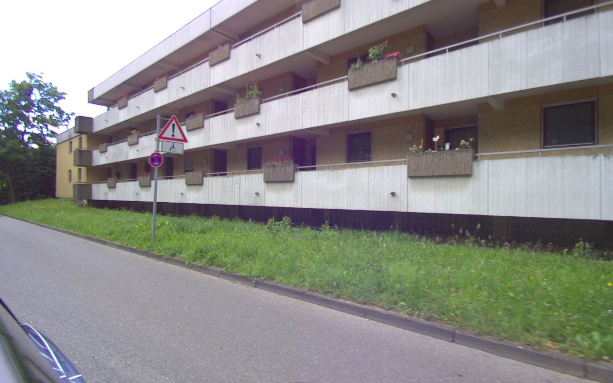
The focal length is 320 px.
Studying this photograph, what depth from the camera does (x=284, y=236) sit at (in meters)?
8.13

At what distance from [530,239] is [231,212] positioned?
40.9ft

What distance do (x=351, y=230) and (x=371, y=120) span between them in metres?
3.76

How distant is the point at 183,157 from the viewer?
19602 millimetres

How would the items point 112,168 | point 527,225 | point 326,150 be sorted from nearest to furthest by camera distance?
point 527,225
point 326,150
point 112,168

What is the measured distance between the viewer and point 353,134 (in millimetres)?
11821

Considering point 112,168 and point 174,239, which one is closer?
point 174,239

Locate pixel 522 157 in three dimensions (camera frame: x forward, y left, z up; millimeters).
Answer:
(8171, -5673, 824)

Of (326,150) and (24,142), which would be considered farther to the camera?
(24,142)

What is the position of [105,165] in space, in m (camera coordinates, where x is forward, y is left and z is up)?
(27.34, 16.85, 2.09)

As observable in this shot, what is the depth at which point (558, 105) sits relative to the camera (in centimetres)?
775

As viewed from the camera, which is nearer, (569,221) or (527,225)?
(569,221)

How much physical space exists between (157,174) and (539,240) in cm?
2127

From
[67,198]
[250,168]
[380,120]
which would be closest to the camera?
[380,120]

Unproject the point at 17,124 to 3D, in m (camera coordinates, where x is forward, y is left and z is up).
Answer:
(35.49, 31.69, 7.15)

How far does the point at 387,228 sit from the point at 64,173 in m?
34.3

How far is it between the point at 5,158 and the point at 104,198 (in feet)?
78.4

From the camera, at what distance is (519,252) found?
7.13 m

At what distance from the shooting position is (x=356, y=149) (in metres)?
12.8

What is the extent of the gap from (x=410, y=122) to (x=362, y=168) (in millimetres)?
2310

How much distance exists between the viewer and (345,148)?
1176cm

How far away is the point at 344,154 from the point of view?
38.7 ft

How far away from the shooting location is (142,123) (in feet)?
78.0
